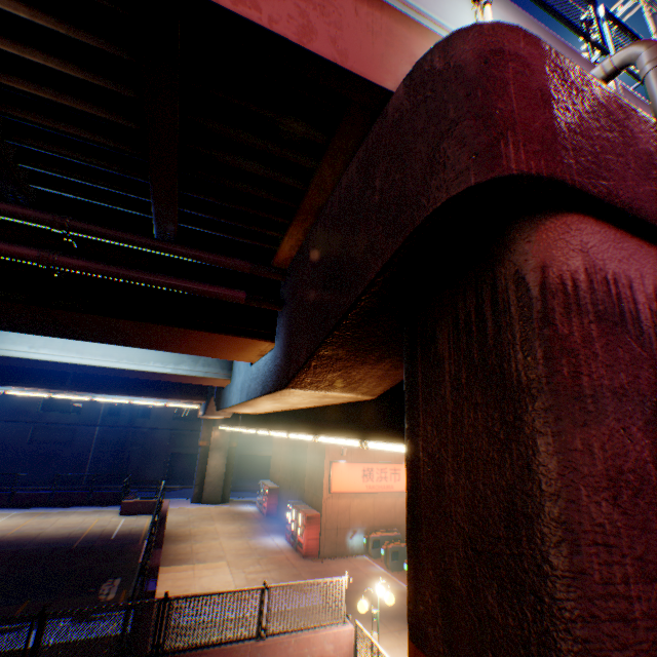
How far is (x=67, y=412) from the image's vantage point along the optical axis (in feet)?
114

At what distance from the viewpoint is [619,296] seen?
2.05m

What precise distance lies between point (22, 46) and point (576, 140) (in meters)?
4.63

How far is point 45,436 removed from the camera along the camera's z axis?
109 ft

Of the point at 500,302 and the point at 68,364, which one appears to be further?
the point at 68,364

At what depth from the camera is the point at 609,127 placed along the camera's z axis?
96.3 inches

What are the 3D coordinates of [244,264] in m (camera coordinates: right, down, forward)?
(-1.33, -1.02, 5.21)

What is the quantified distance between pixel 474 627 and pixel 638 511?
3.62ft

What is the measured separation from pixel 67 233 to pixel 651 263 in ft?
21.3

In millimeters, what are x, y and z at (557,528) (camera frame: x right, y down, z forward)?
(1130, 983, 1617)

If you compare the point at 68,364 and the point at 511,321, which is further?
the point at 68,364

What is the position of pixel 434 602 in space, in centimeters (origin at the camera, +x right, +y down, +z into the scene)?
(71, 182, 219)

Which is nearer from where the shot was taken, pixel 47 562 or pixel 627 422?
pixel 627 422

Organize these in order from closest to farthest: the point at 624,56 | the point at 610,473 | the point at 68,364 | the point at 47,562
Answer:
the point at 610,473 → the point at 624,56 → the point at 68,364 → the point at 47,562

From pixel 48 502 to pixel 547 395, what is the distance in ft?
109

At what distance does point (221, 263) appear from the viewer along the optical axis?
5.10 metres

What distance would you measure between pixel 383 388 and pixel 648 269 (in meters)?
3.09

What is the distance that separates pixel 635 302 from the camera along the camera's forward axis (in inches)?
83.0

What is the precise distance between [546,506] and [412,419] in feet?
3.75

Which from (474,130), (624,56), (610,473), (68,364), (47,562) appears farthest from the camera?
(47,562)

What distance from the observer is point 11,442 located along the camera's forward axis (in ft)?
104

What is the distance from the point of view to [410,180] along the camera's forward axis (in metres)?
2.34

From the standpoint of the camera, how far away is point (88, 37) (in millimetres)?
2840
